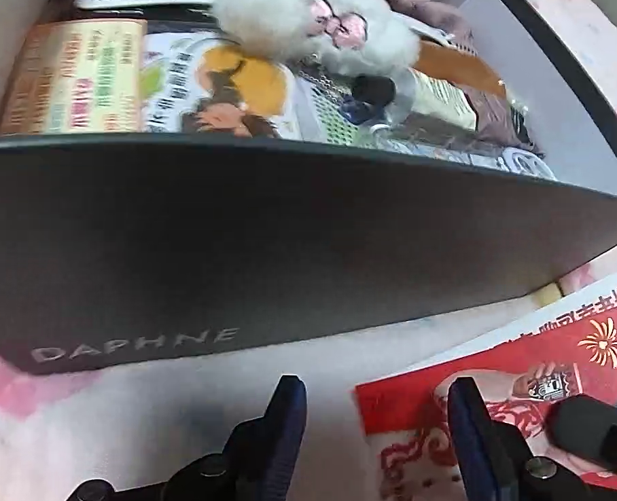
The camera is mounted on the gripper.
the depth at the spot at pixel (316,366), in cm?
It's about 15.6 cm away.

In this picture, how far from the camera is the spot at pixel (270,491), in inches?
The spot at pixel (270,491) sits about 3.0 in away.

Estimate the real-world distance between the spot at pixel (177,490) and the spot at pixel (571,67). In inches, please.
My estimate is 11.5 in.

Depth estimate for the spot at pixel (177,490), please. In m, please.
Close to 0.069 m.

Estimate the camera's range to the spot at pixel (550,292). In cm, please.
I'd estimate 23.2 cm.

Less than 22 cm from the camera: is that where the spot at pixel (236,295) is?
yep

